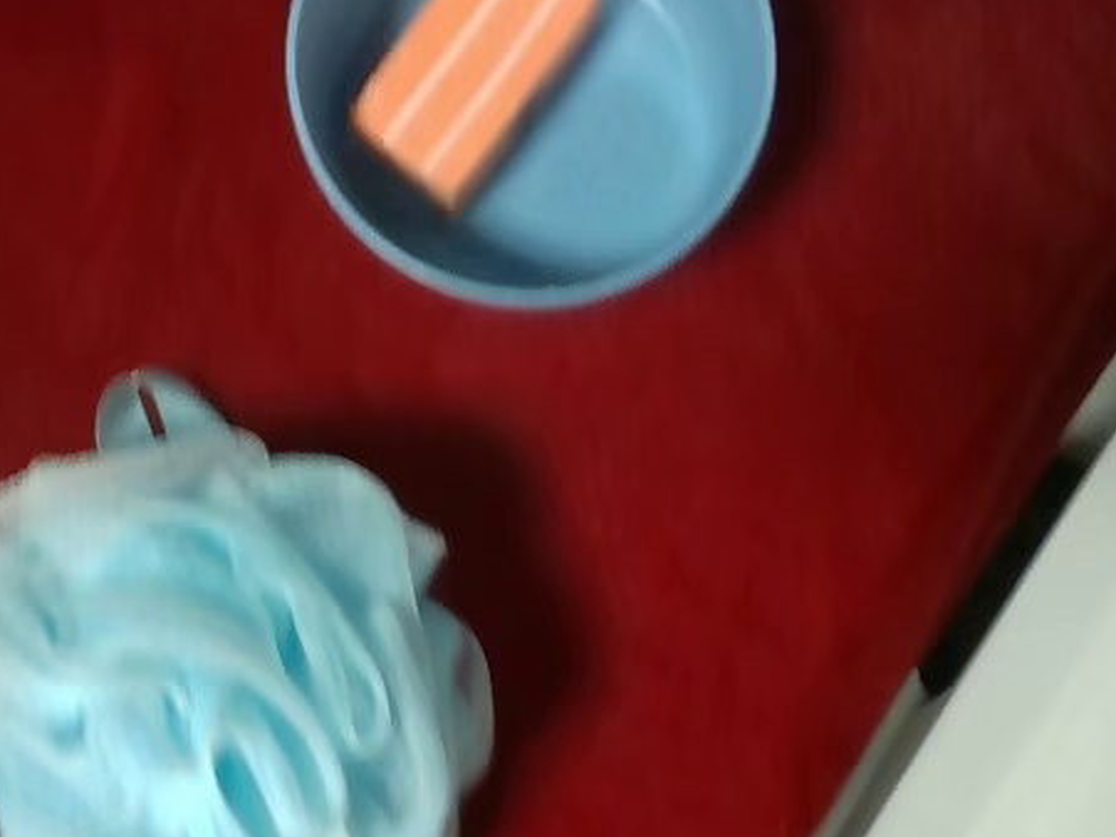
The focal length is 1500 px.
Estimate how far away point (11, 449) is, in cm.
40.5
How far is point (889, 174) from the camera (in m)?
0.409
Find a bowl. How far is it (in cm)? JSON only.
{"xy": [632, 154], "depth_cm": 40.3}
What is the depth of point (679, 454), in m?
0.409
